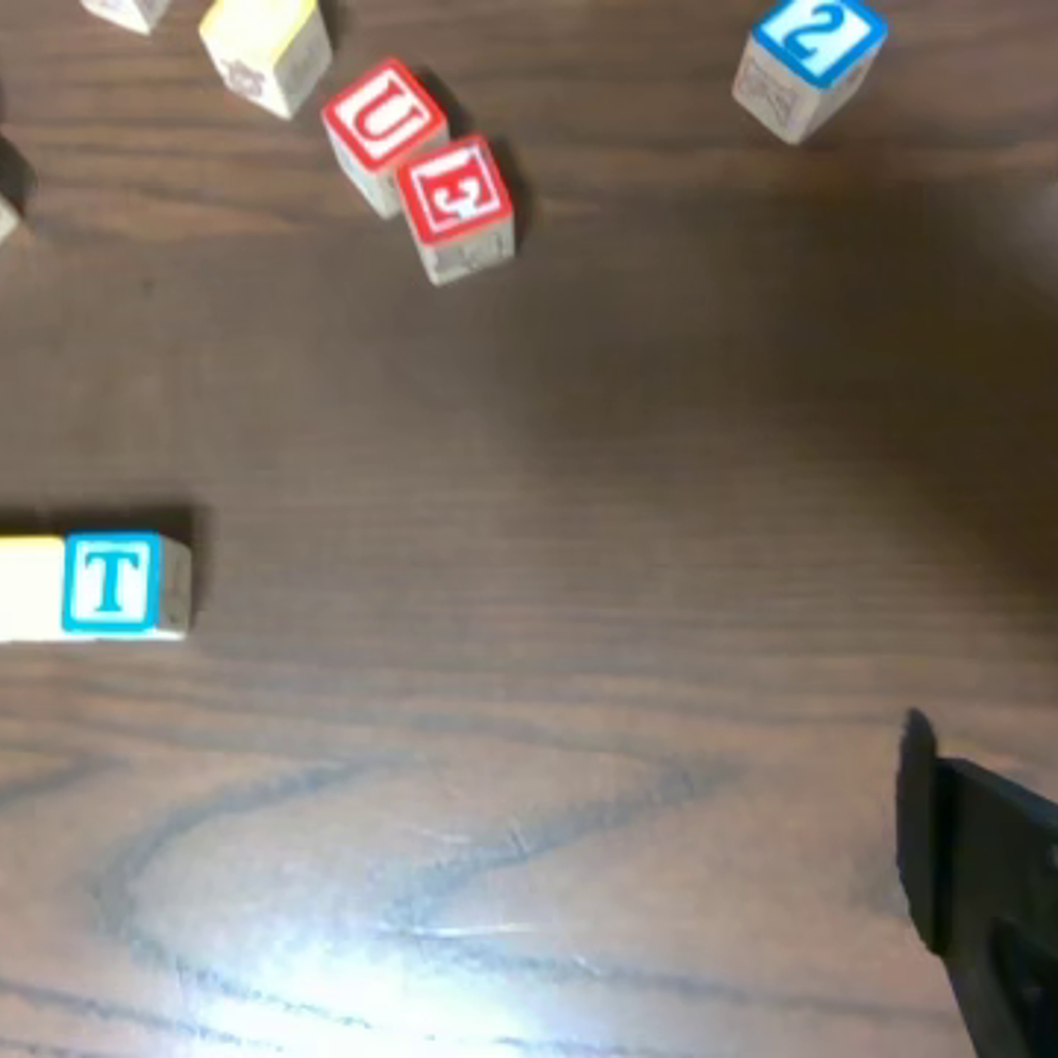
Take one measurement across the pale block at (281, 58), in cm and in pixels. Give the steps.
Physical span: about 4.0 cm
Edges: (213, 58), (330, 58)
Span in pixels = 330 - 213 = 117 px
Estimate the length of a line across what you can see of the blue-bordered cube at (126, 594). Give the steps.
Physical span: about 3.1 cm
Edges: (126, 533), (126, 636)
Span in pixels = 636 - 533 = 103 px
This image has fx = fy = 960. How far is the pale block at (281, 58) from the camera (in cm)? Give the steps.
Distance from the camera = focal length * physical span / span in pixels = 960 * 4.0 / 117 = 32.8 cm
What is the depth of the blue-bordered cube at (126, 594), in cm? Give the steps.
Distance from the camera = focal length * physical span / span in pixels = 960 * 3.1 / 103 = 28.9 cm
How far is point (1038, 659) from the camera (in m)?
0.275
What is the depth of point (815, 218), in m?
0.307
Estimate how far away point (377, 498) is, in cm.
30.9
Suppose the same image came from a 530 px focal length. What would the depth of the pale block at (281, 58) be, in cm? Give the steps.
Distance from the camera = focal length * physical span / span in pixels = 530 * 4.0 / 117 = 18.1 cm
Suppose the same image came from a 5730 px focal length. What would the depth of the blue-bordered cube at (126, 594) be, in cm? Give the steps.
Distance from the camera = focal length * physical span / span in pixels = 5730 * 3.1 / 103 = 172.5 cm
